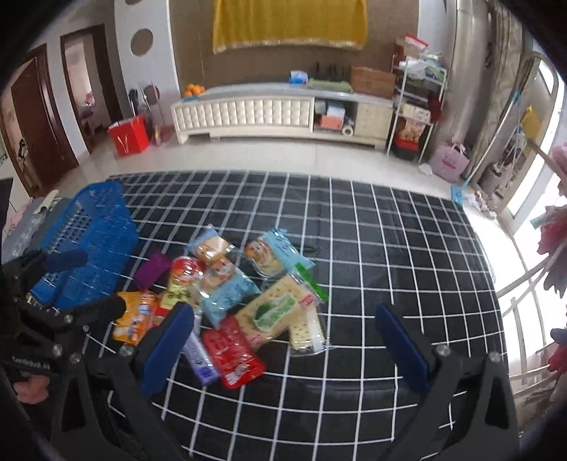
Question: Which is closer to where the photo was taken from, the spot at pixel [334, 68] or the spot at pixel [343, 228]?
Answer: The spot at pixel [343, 228]

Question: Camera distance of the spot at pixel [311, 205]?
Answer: 41.0 centimeters

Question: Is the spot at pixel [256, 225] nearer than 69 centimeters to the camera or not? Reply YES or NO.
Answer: YES

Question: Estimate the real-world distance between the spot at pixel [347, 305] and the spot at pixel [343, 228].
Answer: 14.3 centimeters

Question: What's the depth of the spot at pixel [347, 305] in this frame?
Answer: 28.3 centimeters

